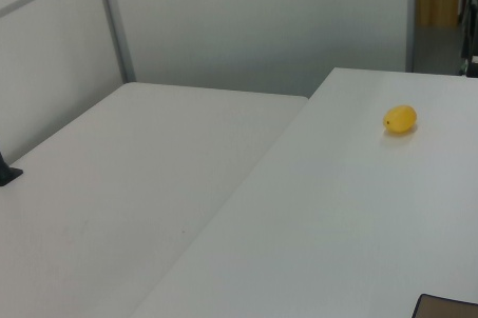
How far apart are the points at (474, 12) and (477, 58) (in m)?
0.070
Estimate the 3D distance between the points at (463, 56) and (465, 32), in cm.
4.0
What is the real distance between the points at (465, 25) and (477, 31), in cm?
10.6
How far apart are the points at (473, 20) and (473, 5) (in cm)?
3.0
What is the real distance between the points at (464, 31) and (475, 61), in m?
0.098
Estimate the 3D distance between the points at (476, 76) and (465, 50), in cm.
9.9
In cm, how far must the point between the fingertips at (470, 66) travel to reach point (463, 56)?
4.4
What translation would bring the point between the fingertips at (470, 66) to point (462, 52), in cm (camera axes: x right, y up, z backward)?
-0.4, 3.3, -3.1
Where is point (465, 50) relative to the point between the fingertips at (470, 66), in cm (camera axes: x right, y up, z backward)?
0.1, 3.6, -2.8
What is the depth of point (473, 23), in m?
0.975
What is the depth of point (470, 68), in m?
0.992
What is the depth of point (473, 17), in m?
0.972
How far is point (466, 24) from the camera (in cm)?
103.1
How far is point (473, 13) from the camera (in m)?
0.973
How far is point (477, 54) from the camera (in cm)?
95.6
